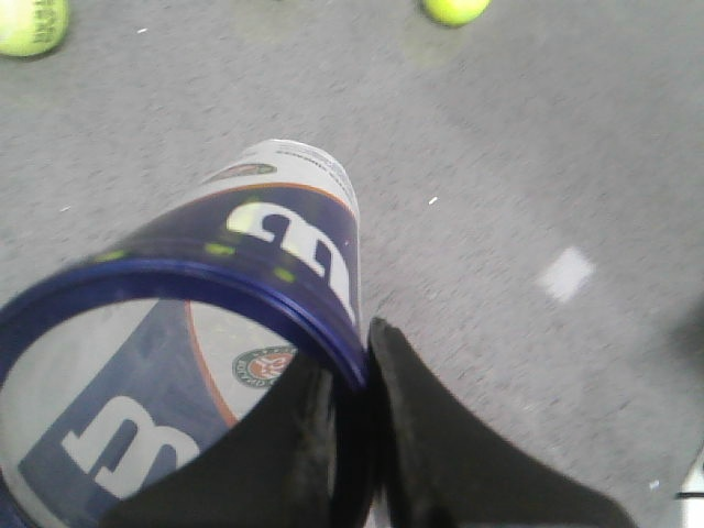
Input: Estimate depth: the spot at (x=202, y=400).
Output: Around 14.0 centimetres.
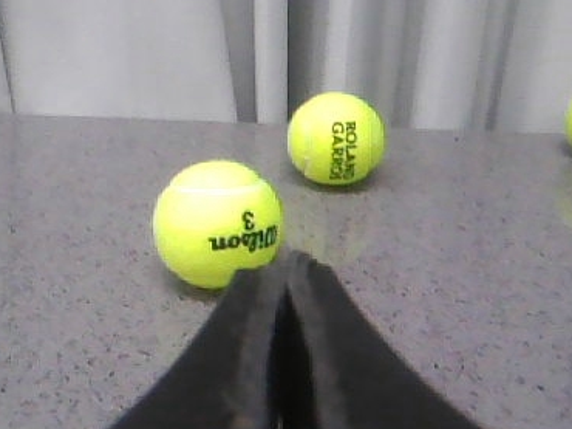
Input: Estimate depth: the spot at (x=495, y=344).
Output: Around 37.8 centimetres.
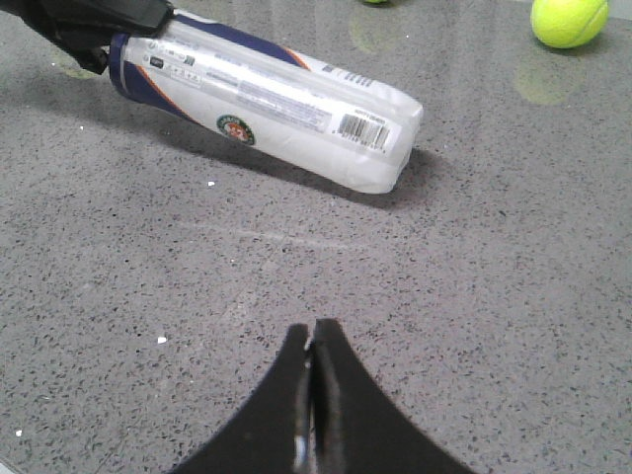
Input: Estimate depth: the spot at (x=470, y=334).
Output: Around 27.2 centimetres.
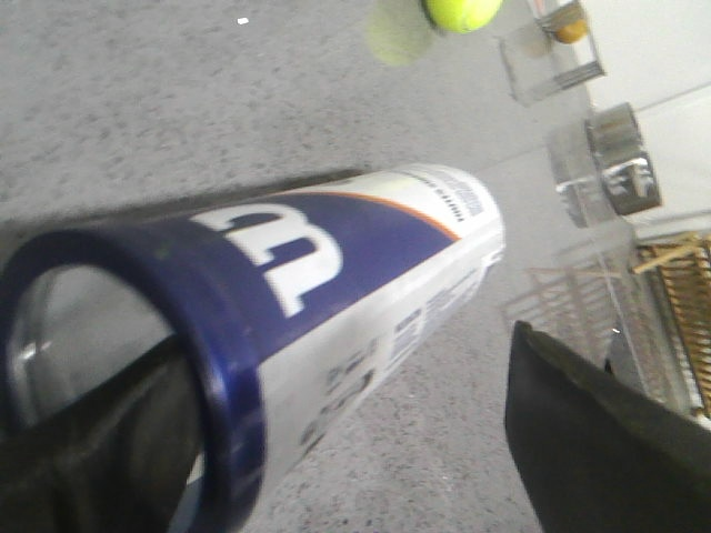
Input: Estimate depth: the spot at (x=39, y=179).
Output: Around 15.8 centimetres.
